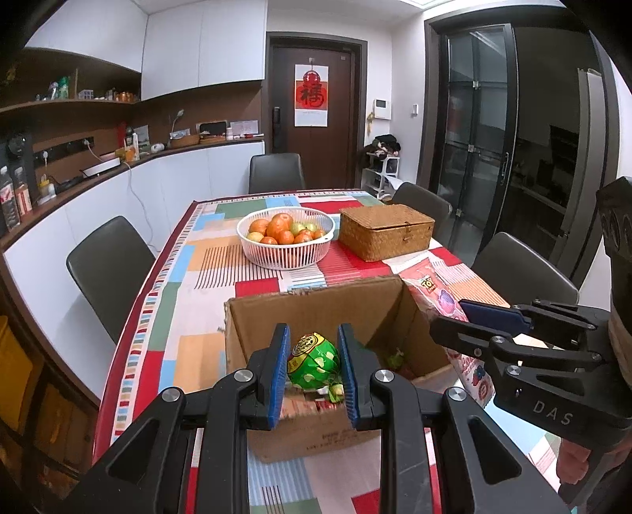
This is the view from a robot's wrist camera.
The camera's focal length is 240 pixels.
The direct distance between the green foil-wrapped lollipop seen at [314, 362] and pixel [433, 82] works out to 2155 millimetres.
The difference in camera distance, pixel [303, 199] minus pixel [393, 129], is -964 millimetres.
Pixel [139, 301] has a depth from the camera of 444 millimetres.
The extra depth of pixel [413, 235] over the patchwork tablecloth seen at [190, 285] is 116 millimetres.
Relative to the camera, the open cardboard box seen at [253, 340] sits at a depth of 289 millimetres.
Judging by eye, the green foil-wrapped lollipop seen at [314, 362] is 99 millimetres from the camera.
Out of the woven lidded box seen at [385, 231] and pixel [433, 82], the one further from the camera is pixel [433, 82].
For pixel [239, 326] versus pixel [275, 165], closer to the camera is pixel [239, 326].
